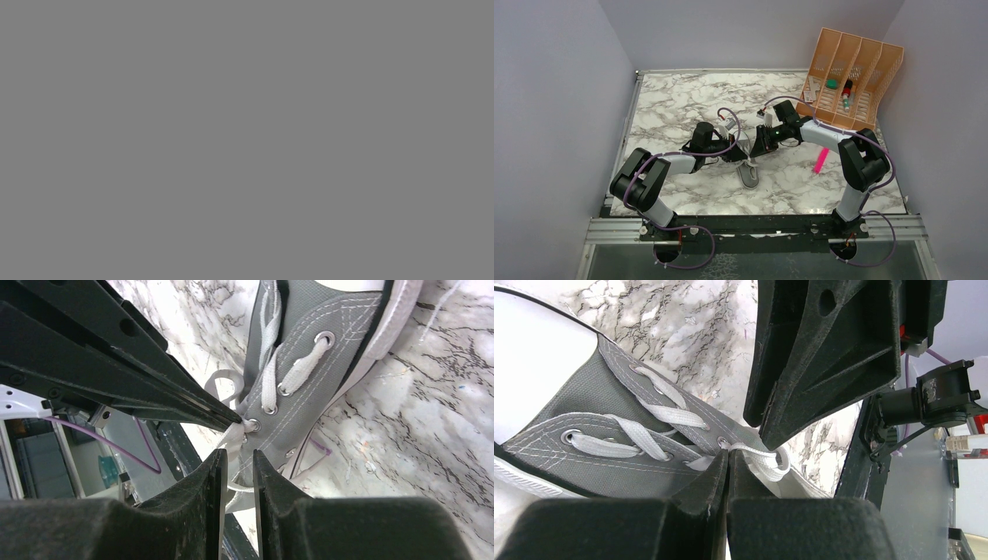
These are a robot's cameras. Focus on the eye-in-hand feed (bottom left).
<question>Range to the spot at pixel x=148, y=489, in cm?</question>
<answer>66.6</answer>
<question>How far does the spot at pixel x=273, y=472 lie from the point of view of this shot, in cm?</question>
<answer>10.3</answer>
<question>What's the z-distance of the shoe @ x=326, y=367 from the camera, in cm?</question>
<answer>12.8</answer>
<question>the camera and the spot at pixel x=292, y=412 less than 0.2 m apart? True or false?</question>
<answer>true</answer>
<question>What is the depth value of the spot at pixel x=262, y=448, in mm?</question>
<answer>166</answer>
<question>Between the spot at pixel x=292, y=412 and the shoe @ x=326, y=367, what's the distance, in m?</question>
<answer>0.031</answer>
